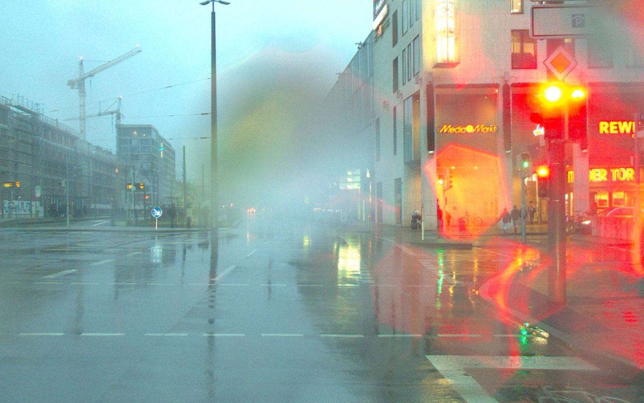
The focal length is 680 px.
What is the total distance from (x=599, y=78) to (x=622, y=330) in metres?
41.7

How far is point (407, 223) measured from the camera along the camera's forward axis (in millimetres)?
51288

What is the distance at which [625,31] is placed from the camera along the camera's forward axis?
1069 centimetres

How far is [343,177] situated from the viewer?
57.0m

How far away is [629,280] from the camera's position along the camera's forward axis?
42.5ft

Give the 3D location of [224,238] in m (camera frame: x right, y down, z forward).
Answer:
(-7.57, 2.77, 52.39)

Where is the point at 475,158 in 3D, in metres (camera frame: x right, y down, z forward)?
(10.98, -2.97, 49.04)

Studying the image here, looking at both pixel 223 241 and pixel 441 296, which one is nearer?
pixel 441 296

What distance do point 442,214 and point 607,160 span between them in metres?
12.5

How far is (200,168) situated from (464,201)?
21827mm

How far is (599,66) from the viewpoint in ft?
151

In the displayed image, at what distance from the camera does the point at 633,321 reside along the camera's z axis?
349 inches

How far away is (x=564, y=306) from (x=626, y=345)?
3.05 meters

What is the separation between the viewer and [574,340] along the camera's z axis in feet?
26.1

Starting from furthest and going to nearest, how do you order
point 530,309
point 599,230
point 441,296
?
1. point 441,296
2. point 599,230
3. point 530,309

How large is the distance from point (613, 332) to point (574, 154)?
133 ft

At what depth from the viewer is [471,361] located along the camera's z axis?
691cm

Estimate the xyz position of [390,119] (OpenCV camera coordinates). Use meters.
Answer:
(5.63, -6.45, 56.00)

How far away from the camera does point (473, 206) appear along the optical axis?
51.9m

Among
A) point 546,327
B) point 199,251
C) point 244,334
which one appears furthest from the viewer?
point 199,251

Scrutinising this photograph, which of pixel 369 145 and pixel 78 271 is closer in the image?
pixel 78 271

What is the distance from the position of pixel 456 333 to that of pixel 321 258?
160 feet
